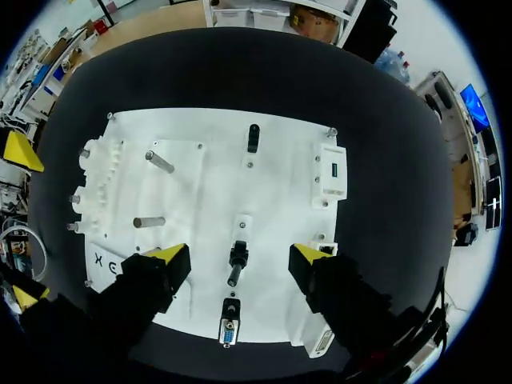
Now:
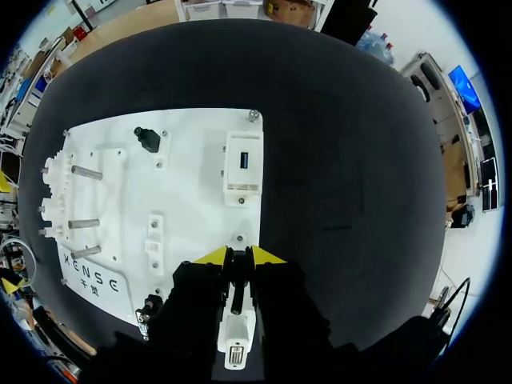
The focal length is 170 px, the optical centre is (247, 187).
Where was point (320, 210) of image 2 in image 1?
[372, 214]
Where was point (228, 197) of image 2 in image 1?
[315, 200]
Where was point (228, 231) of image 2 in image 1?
[311, 230]
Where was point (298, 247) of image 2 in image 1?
[357, 244]
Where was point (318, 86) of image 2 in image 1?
[368, 111]
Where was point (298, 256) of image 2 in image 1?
[356, 252]
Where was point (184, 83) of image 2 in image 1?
[261, 89]
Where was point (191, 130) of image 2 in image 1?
[279, 136]
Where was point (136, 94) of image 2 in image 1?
[206, 89]
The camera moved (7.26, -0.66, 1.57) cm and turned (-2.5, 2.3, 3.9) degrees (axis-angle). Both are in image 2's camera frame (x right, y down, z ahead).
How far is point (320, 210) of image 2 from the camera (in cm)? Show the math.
Same point in image 1: (372, 214)
Lens distortion: too large to triangulate
Estimated depth ≈ 14.8 cm
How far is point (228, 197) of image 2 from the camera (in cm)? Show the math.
Same point in image 1: (315, 200)
Lens distortion: too large to triangulate
Estimated depth ≈ 13.2 cm
